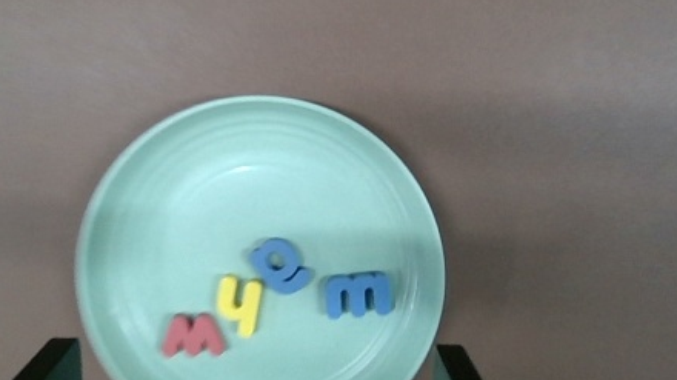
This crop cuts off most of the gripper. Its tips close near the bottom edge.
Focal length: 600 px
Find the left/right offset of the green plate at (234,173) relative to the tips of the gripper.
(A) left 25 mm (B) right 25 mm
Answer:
(A)
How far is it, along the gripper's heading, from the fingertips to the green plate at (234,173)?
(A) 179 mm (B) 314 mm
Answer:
(A)
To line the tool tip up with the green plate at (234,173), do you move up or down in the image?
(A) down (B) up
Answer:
(B)
